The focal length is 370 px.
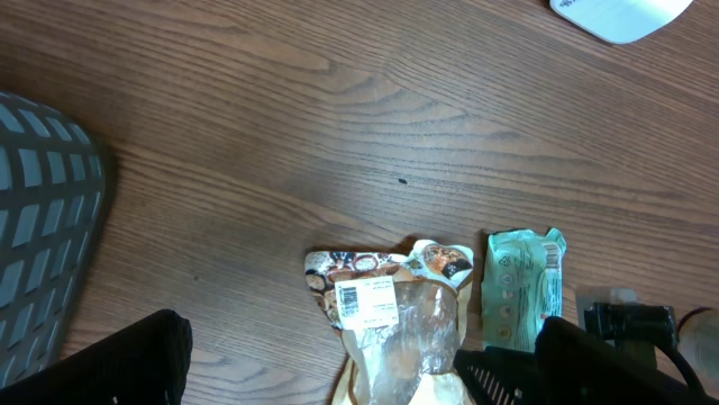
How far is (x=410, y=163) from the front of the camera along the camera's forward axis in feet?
1.094

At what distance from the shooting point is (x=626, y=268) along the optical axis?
1.209 ft

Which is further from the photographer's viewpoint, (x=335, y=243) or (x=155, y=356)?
(x=335, y=243)

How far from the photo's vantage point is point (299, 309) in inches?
13.37

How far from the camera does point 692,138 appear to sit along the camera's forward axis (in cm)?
35.9

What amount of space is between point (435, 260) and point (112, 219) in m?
0.283

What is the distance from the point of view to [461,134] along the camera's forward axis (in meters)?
0.335

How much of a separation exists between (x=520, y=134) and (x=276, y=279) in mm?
263

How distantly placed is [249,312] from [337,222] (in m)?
0.116

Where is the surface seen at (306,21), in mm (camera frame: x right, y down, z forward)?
(-47, -155, 310)

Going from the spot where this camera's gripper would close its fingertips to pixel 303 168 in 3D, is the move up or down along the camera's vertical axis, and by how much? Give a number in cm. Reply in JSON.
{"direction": "up", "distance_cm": 6.5}

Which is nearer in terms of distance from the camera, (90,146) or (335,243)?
(90,146)

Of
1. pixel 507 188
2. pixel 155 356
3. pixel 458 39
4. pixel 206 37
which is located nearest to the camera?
pixel 155 356

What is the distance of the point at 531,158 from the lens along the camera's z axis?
1.130ft

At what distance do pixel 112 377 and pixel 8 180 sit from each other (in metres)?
0.165

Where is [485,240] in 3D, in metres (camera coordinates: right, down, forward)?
(0.119, 0.035, 0.349)

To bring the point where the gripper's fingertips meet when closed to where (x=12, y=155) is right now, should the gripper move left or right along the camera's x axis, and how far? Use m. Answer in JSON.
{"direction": "left", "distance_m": 0.169}

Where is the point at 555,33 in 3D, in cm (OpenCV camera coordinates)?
(17.9, -15.7, 33.2)

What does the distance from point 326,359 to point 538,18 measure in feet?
1.223

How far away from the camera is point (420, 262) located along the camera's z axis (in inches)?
12.55

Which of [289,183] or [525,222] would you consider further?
[525,222]

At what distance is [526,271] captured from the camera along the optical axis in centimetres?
33.1

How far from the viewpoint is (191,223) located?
1.052 ft

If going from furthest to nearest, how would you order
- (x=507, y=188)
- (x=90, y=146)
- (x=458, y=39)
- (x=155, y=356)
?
(x=507, y=188) → (x=458, y=39) → (x=90, y=146) → (x=155, y=356)

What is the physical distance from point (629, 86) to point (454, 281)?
25.3 cm

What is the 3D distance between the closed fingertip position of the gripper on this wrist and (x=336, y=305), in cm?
21.6

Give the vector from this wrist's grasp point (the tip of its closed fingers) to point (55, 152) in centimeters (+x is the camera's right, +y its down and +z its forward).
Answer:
(-18.0, -6.4, 11.8)
